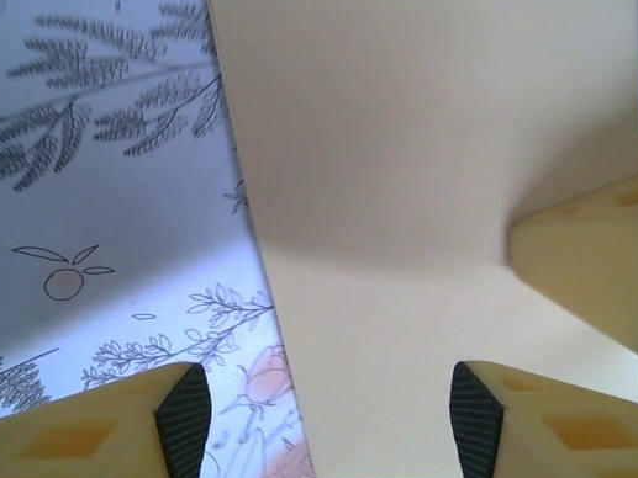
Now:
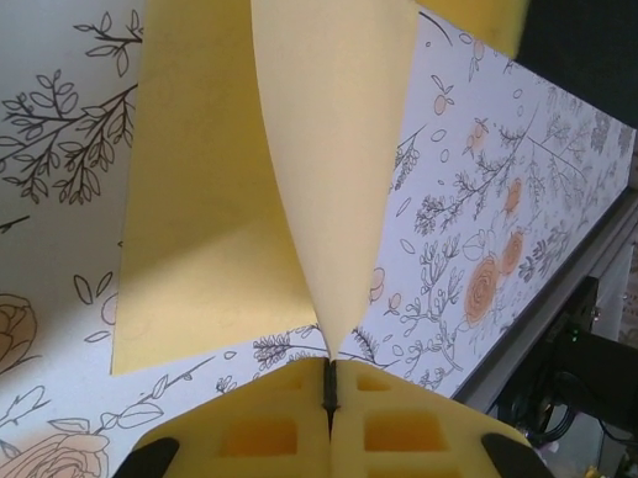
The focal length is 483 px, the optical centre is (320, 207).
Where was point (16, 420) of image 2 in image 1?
[291, 425]
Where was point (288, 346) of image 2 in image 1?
hidden
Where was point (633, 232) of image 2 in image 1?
out of view
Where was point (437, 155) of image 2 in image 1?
hidden
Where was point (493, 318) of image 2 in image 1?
out of view
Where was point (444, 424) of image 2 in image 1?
on the gripper
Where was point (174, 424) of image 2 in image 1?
on the gripper
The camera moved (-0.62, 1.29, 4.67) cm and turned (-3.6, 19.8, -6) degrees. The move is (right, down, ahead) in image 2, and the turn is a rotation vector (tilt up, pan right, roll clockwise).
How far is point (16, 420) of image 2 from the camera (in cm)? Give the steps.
Match in image 1: (291, 425)
Lens distortion: small
With the camera's turn undone = (291, 425) rotated by (3.6, -19.8, 6) degrees = (93, 394)
Shift in x = 93 - 16 = 77 px
Pixels from centre = 93 - 320 = -227 px
Depth = (focal length * move right - pixels from centre * move ahead) / shift = (483 * (-0.62) - (-227) * 4.67) / 77 = (-299.46 - (-1060.09)) / 77 = 760.63 / 77 = 9.9 cm
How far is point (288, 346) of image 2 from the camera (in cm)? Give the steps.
Match in image 1: hidden, so can't triangulate
Depth: about 15.3 cm
